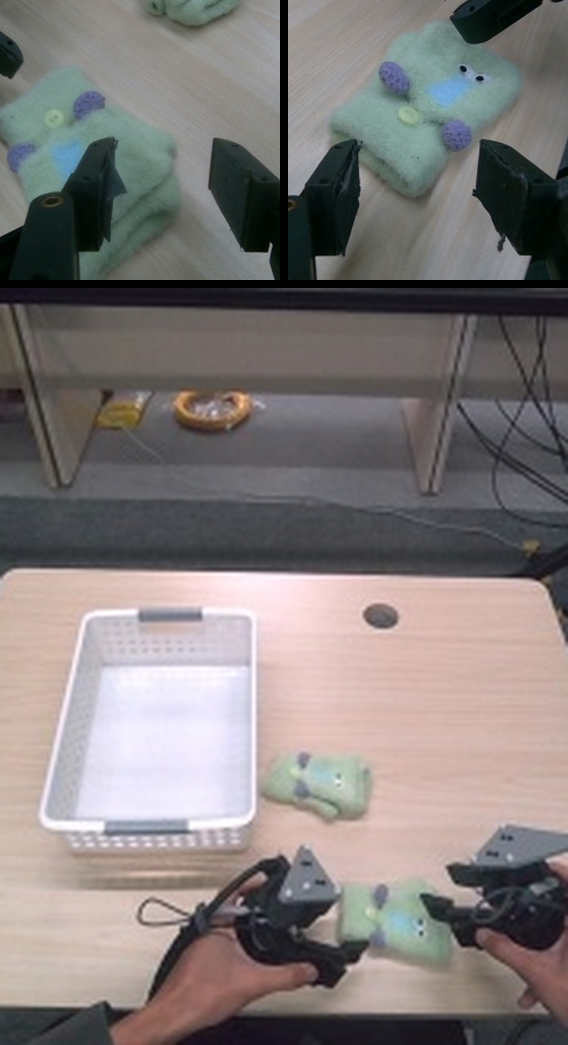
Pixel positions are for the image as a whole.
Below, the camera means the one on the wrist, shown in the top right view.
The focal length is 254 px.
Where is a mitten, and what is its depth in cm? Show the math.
Pixel: (426, 117)
Endpoints: (380, 65), (469, 140)
Apparent size = √((469 − 380)² + (140 − 65)²) = 116 px
True size ≈ 5.9 cm
Distance = focal length × true size ÷ apparent size = 254 × 5.9 ÷ 116 = 12.9 cm
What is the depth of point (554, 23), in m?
0.216
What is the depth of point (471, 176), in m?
0.138
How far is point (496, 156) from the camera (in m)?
0.085
